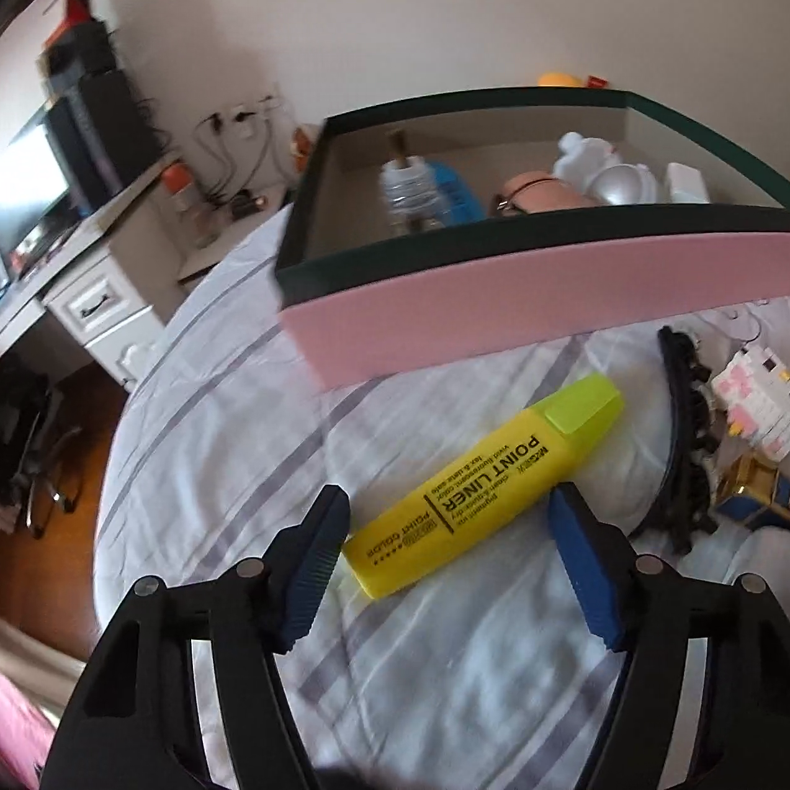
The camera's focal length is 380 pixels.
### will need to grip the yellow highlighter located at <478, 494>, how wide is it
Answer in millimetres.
23 mm

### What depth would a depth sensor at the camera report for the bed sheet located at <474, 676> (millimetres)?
85 mm

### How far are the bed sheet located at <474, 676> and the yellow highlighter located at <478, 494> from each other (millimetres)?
54 mm

